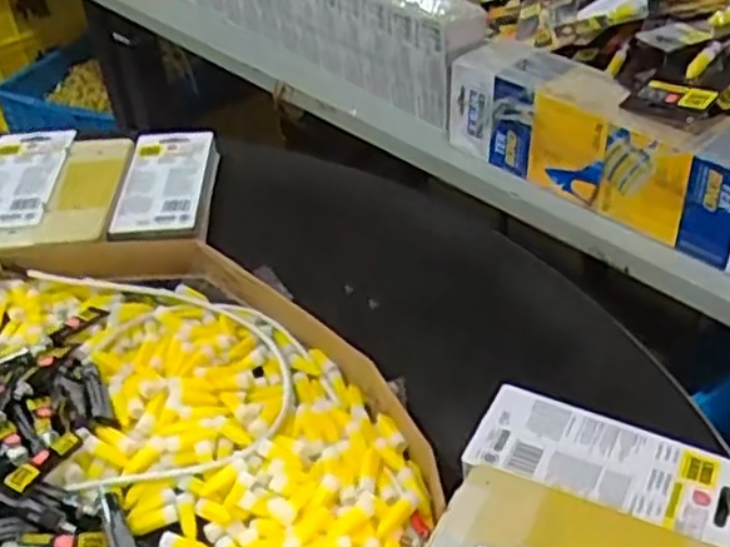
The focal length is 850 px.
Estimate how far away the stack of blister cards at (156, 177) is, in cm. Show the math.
Edges: (213, 133), (111, 237)
Real span ≈ 12.9 cm
Span in pixels = √((213 - 111)² + (237 - 133)²) = 146 px
Distance from the camera = focal length · real span / span in pixels = 850 · 12.9 / 146 = 75.1 cm
